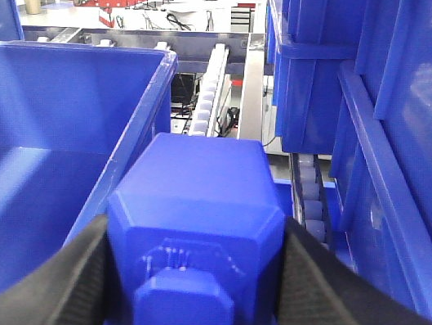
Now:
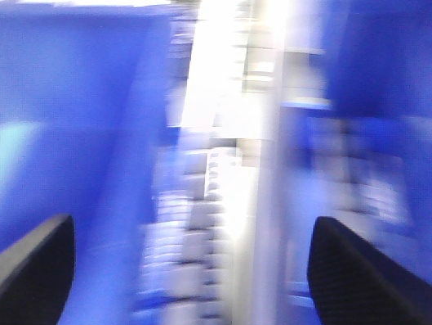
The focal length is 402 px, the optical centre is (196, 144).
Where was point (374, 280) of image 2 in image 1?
on the gripper
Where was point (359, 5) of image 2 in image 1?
[326, 49]
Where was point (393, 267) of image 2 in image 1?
on the gripper
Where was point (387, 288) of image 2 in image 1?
on the gripper
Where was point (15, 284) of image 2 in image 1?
on the gripper
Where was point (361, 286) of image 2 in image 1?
on the gripper
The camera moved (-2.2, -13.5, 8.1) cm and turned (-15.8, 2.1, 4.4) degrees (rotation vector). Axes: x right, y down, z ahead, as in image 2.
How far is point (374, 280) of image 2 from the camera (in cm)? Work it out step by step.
Same point in image 1: it moves with the camera, so can't triangulate
Estimated depth ~ 9.2 cm
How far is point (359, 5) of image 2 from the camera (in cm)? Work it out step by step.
Same point in image 1: (326, 49)
Lens distortion: small
With the camera's turn undone = (326, 49) rotated by (15.8, -2.1, -4.4) degrees = (311, -88)
Shift in y = -88 - 5 = -93 px
Pixels from centre = -88 - 144 = -232 px
Depth = (focal length * move down - pixels from centre * move ahead) / shift = (402 * (-13.5) - (-232) * 8.1) / (-93) = (-5427 - (-1879.2)) / (-93) = -3547.8 / (-93) = 38.1 cm
